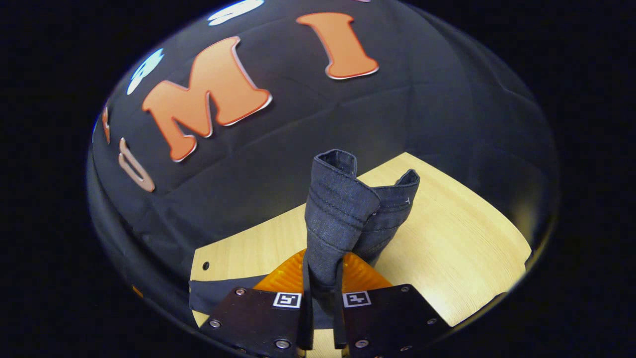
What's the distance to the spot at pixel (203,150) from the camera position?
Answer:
~0.375 metres
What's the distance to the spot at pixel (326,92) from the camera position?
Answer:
~0.369 metres
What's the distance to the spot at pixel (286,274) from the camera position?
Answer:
~0.093 metres
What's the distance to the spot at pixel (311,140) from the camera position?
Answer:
~0.453 metres
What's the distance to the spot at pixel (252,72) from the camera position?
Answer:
~0.281 metres
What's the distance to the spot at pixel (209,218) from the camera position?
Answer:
~0.536 metres
